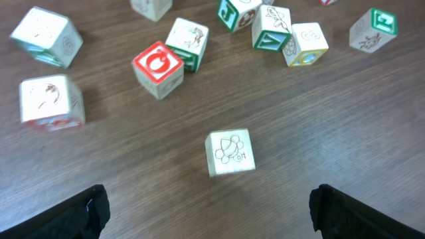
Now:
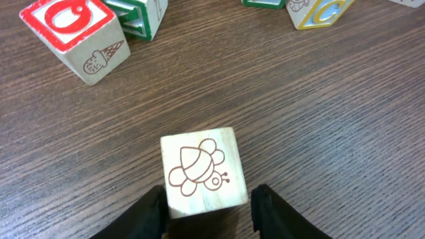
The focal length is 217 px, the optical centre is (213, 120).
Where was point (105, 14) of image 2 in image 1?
[177, 62]
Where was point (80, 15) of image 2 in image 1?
[164, 62]
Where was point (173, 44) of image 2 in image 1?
[208, 75]
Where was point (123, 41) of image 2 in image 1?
[182, 75]
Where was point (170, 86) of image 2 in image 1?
[207, 102]
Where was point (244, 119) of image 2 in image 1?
[252, 125]
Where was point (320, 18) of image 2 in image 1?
[303, 61]
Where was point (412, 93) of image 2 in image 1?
[361, 113]
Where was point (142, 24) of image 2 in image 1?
[192, 64]
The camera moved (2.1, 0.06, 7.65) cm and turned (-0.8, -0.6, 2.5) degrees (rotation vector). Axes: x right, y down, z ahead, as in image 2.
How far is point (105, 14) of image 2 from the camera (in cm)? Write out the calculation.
Same point in image 1: (177, 62)
Lens distortion: small
Corrected for the turn = (177, 62) rotated by (0.8, 0.6, -2.5) degrees = (177, 60)
Shift in x = 177 - 105 = 72 px
Pixels from centre = 177 - 213 = -36 px
Depth = (focal length · move right - pixels from centre · move ahead) / shift = (217 · 2.1 - (-36) · 7.65) / 72 = (455.7 - (-275.4)) / 72 = 731.1 / 72 = 10.2 cm
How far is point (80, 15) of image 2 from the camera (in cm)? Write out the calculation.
Same point in image 1: (164, 62)
Lens distortion: small
Corrected for the turn = (164, 62) rotated by (0.8, 0.6, -2.5) degrees = (164, 61)
Shift in x = 164 - 80 = 84 px
Pixels from centre = 164 - 213 = -49 px
Depth = (focal length · move right - pixels from centre · move ahead) / shift = (217 · 2.1 - (-49) · 7.65) / 84 = (455.7 - (-374.85)) / 84 = 830.55 / 84 = 9.9 cm
